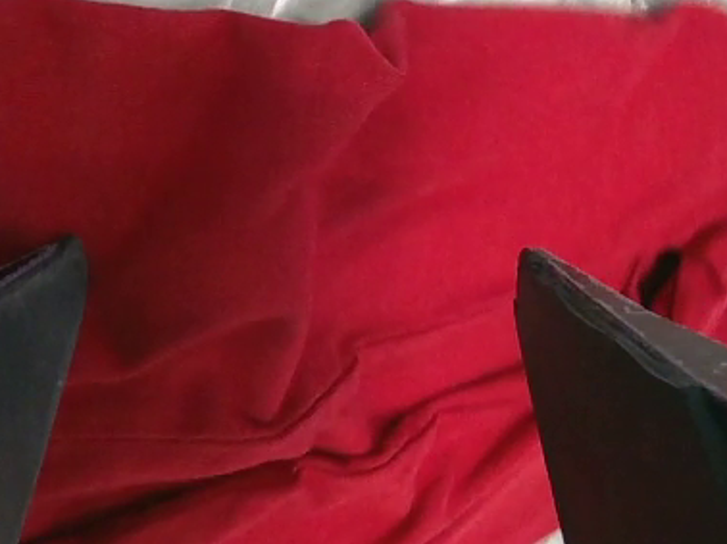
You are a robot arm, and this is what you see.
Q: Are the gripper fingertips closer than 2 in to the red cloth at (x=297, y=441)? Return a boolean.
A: false
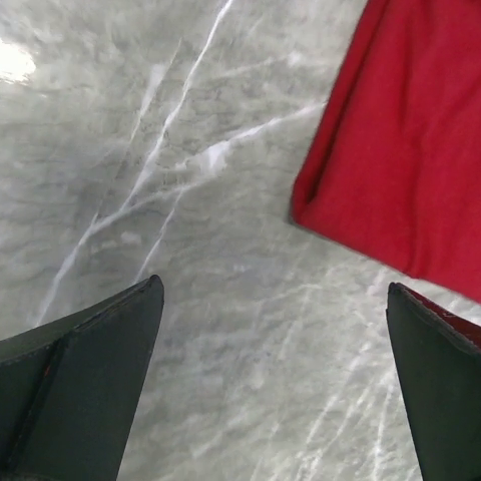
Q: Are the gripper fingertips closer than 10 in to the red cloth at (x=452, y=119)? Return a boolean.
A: true
